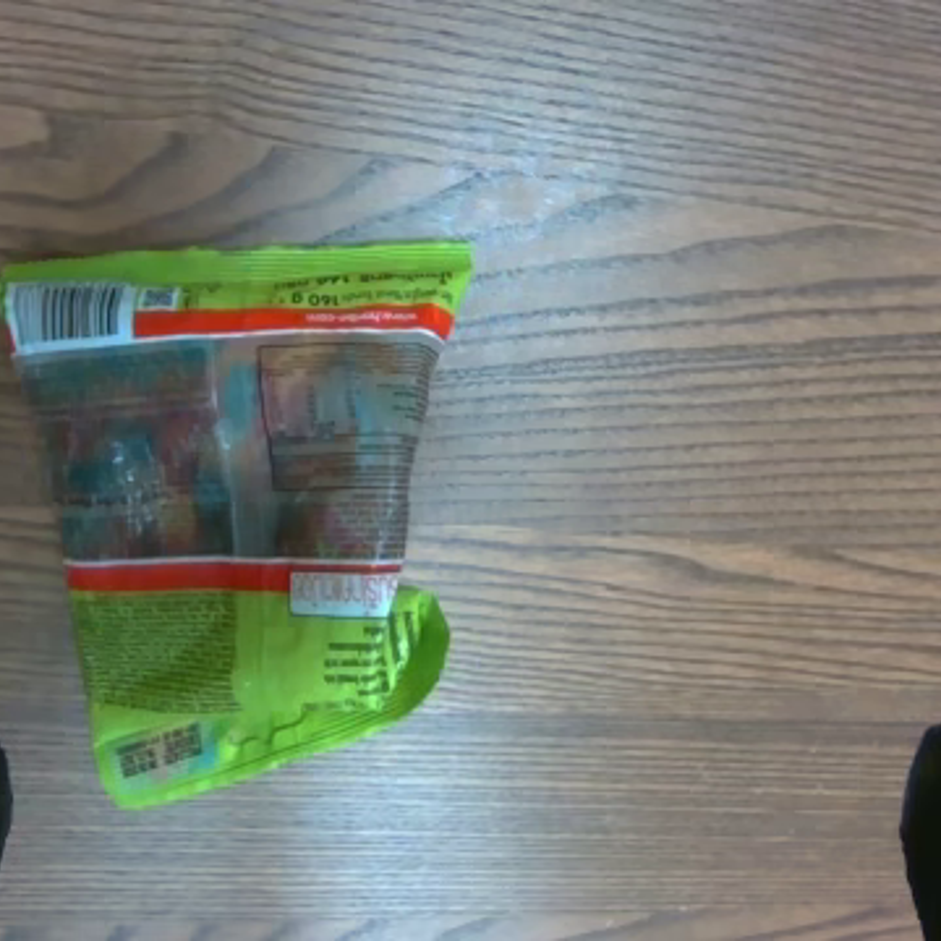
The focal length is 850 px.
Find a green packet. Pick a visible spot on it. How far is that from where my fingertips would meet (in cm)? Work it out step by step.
Where the fingertips would meet: at (433, 773), depth ≈ 9.5 cm
Green packet: at (226, 367), depth ≈ 24.1 cm
Forward = object depth − fingertip depth = 24.1 − 9.5 = 14.6 cm
Right of the fingertips ≈ -6.0 cm
Down from the fingertips ≈ -6.4 cm
Distance = √(forward² + right² + down²) = √(14.6² + (-6.0)² + (-6.4)²) = 17.0 cm
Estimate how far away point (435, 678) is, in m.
0.243
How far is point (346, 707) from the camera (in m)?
0.243
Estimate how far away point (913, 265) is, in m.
0.308
